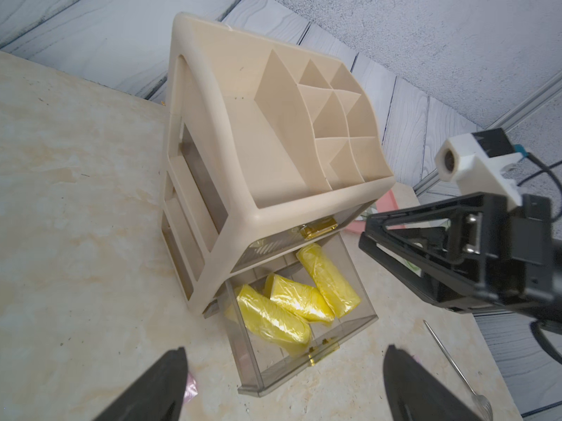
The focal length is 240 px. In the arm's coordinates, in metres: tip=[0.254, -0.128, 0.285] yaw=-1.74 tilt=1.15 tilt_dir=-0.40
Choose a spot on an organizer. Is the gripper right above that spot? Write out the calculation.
Organizer: at (276, 167)
Spot straight below the gripper: (178, 389)
Error right in the image ≈ 0.020 m
Error up in the image ≈ 0.157 m
Image right, in the arm's axes = (cos(yaw), sin(yaw)) = (cos(-1.74), sin(-1.74)) = (-0.168, -0.986)
Image up, in the arm's axes = (-sin(yaw), cos(yaw)) = (0.986, -0.168)
Move = error right × image right + error up × image up = 0.020 × (-0.168, -0.986) + 0.157 × (0.986, -0.168) = (0.151, -0.046) m
Target = tip + move = (0.254, -0.128) + (0.151, -0.046) = (0.405, -0.174) m
Distance to move = √(0.151² + (-0.046)²) = 0.158 m
Lined up (within 0.02 m)? 0.158 ≥ 0.02, so no
